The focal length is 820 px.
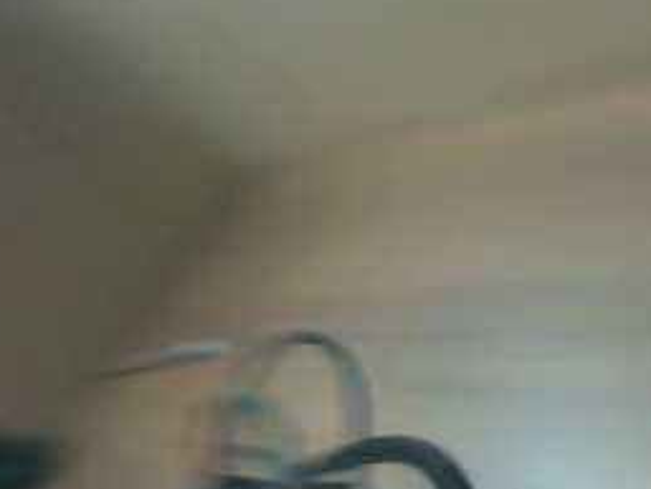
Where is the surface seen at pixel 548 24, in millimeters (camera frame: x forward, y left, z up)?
(610, -172, 170)

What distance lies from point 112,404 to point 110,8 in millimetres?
410

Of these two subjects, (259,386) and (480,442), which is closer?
(480,442)

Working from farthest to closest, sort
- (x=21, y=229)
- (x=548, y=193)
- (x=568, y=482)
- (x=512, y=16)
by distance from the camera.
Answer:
(x=21, y=229), (x=512, y=16), (x=548, y=193), (x=568, y=482)

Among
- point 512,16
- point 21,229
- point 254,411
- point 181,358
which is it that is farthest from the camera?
point 21,229

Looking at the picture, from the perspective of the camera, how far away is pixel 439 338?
1.844ft

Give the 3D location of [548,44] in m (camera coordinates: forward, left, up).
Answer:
(0.627, -0.176, 0.158)

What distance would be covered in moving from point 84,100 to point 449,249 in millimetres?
586

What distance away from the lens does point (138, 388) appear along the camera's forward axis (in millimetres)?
851

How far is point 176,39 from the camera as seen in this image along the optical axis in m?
0.898

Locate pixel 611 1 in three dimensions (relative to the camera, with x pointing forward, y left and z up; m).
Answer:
(0.562, -0.205, 0.175)

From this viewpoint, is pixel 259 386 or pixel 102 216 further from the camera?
pixel 102 216

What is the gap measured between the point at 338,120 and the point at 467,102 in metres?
0.177

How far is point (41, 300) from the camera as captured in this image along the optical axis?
990mm

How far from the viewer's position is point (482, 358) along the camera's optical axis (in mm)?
517

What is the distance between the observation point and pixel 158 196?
42.06 inches

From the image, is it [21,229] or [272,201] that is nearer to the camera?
[272,201]

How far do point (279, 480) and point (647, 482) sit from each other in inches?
10.77

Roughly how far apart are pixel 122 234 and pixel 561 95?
59.8 centimetres

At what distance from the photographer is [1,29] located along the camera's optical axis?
993mm

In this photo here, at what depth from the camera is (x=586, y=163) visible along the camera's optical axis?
1.837 feet

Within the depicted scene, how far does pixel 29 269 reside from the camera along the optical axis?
987mm

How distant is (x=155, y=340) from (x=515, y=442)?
520 mm
